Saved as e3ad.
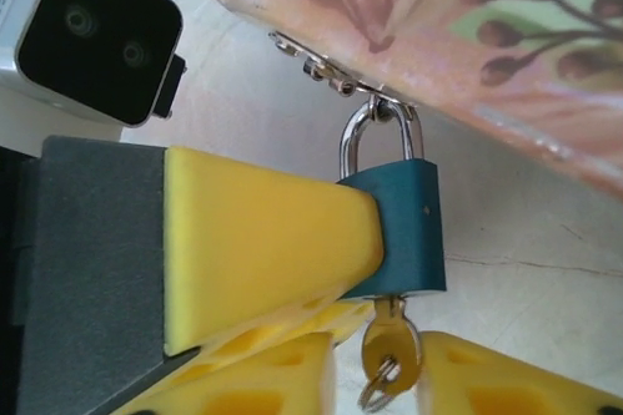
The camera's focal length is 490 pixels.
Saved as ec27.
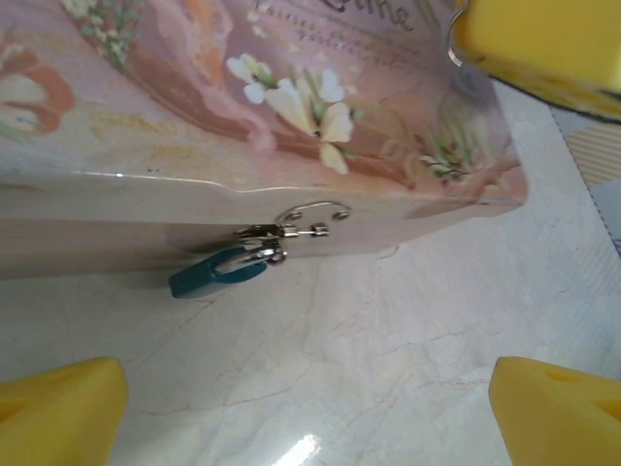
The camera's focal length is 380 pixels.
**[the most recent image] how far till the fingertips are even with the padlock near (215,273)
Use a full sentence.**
Along where the gripper points, the separation between its tips and the padlock near (215,273) is 3.5 cm.

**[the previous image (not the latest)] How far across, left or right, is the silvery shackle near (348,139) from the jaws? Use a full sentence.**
Laterally, the silvery shackle near (348,139) lies away from the gripper tips by 0.5 cm to the left.

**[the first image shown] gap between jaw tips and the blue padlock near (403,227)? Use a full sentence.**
The Euclidean distance from the gripper fingertips to the blue padlock near (403,227) is 2.6 cm.

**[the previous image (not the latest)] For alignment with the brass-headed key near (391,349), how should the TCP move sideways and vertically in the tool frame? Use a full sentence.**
The in-plane displacement between the gripper axis and the brass-headed key near (391,349) amounts to 0.3 cm to the right and 0.4 cm up.

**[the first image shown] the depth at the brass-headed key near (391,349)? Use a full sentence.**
The brass-headed key near (391,349) has a depth from the camera of 8.9 cm.

